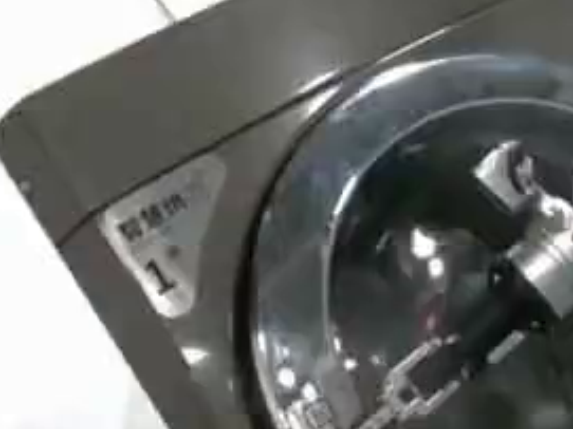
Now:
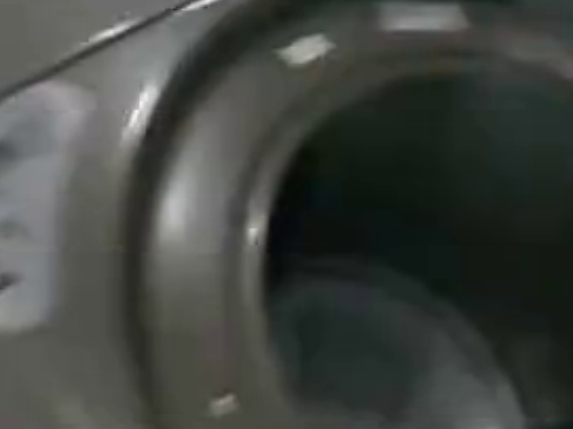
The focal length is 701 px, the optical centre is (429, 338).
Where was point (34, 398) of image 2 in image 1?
[180, 360]
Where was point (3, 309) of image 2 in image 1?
[167, 303]
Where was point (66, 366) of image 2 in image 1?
[199, 342]
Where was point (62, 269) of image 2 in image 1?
[203, 280]
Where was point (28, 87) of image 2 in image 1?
[193, 156]
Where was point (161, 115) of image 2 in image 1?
[273, 178]
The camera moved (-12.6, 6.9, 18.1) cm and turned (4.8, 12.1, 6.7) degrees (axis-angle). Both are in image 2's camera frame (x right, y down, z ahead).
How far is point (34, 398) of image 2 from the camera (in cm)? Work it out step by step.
In image 1: (180, 360)
Lens distortion: small
Corrected for the turn = (180, 360) rotated by (-4.8, -12.1, -6.7) degrees = (3, 466)
Shift in y = 466 - 398 = 68 px
Pixels from centre = 466 - 338 = 128 px
Depth = (focal length · move down - pixels from centre · move ahead) / shift = (701 · 6.9 - 128 · 18.1) / 68 = (4836.9 - 2316.8) / 68 = 2520.1 / 68 = 37.1 cm
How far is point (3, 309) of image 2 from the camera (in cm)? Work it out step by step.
In image 1: (167, 303)
Lens distortion: small
Corrected for the turn = (167, 303) rotated by (-4.8, -12.1, -6.7) degrees = (-18, 405)
Shift in y = 405 - 309 = 96 px
Pixels from centre = 405 - 338 = 67 px
Depth = (focal length · move down - pixels from centre · move ahead) / shift = (701 · 6.9 - 67 · 18.1) / 96 = (4836.9 - 1212.7) / 96 = 3624.2 / 96 = 37.8 cm
